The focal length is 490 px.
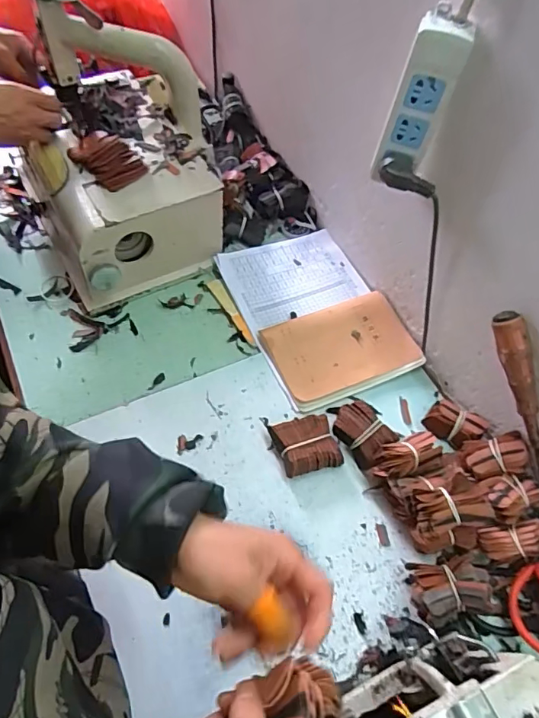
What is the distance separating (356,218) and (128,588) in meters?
0.607

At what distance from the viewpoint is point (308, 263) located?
2.697ft

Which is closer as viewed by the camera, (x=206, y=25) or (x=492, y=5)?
(x=492, y=5)

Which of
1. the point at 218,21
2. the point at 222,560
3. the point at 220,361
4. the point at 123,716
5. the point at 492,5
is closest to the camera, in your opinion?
the point at 222,560

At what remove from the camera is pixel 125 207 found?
0.656 metres

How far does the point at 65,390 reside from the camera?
0.663m

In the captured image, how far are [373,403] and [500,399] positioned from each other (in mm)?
159

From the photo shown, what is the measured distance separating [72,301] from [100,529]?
19.06 inches

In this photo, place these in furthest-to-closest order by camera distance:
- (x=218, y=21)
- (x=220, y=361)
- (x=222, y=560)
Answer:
(x=218, y=21) > (x=220, y=361) > (x=222, y=560)

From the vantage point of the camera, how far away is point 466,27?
1.519 ft

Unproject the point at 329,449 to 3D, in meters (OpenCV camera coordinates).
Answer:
(0.074, 0.116, 0.618)

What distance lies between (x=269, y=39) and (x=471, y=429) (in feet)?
2.345

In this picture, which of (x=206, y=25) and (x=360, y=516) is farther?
(x=206, y=25)

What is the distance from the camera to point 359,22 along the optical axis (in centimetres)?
72.6

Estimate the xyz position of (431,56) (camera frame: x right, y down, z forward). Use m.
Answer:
(0.149, -0.282, 0.475)

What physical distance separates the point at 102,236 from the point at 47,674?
50.5 centimetres

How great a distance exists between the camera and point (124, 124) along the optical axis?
0.735 metres

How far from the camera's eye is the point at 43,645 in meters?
0.311

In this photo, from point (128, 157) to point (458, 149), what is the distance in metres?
0.431

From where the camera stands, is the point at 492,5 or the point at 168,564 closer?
the point at 168,564

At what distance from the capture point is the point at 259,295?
77.2 cm

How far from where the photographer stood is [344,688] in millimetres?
506

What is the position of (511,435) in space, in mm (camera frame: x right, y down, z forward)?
(290, 94, 601)
